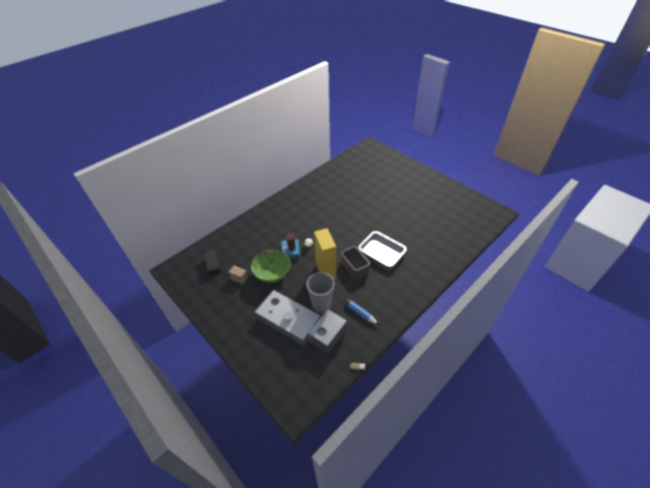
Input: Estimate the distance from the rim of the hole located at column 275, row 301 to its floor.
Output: Roughly 2 centimetres.
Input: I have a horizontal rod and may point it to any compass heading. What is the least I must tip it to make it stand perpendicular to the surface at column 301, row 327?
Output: Roughly 90°.
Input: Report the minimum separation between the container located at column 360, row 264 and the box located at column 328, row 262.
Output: Roughly 4 centimetres.
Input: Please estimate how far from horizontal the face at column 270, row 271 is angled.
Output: Roughly 0°.
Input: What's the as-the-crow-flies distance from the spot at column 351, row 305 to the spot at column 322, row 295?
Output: Roughly 12 centimetres.
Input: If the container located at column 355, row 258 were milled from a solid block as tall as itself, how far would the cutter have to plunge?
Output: Roughly 4 centimetres.
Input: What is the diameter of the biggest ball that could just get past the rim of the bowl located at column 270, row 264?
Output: Roughly 11 centimetres.
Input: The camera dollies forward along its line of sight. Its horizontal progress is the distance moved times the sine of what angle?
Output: Roughly 42°.
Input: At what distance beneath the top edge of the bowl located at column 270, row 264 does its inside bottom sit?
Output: Roughly 4 centimetres.
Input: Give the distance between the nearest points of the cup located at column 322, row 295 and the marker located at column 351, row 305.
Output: Roughly 4 centimetres.
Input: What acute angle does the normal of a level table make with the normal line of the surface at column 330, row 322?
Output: Roughly 1°.
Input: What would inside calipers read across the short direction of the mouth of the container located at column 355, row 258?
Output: Roughly 5 centimetres.
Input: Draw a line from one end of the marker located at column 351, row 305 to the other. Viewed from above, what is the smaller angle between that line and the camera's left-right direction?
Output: Roughly 42°.
